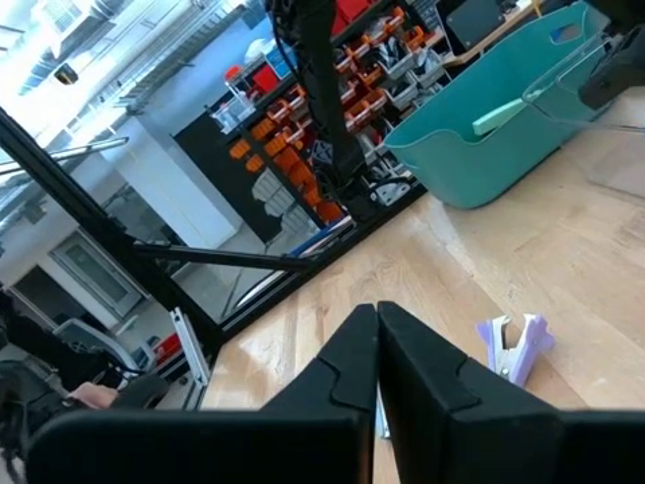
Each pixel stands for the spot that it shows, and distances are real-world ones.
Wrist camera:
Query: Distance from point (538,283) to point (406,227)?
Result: 30.6 cm
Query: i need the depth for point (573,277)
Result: 34.2 cm
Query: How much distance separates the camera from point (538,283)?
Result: 36.4 cm
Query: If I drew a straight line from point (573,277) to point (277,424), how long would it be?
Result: 36.9 cm
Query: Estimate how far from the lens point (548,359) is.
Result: 29.7 cm
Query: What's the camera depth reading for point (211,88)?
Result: 474.2 cm
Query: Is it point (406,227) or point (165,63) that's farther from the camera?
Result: point (165,63)
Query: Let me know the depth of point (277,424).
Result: 3.5 cm
